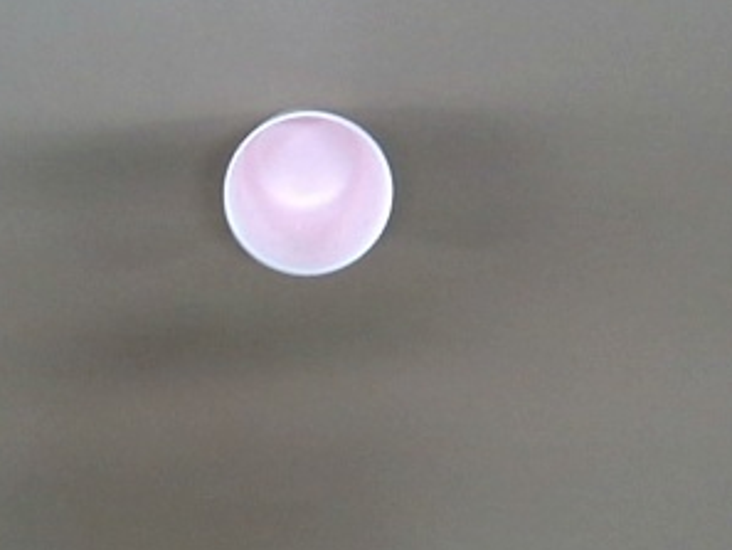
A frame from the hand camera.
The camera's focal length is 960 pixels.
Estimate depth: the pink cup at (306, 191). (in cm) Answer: 51.1
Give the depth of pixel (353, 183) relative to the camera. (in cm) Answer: 50.6
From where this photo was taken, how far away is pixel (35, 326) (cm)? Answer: 51.9
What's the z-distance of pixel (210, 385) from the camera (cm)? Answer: 54.4
